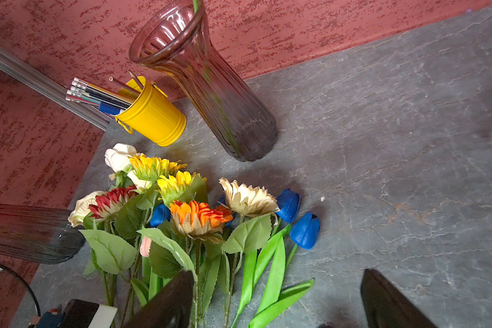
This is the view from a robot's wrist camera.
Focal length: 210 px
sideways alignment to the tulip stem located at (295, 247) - 2.6 cm to the right
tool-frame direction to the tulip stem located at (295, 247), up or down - down
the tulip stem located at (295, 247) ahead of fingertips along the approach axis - 13.8 cm
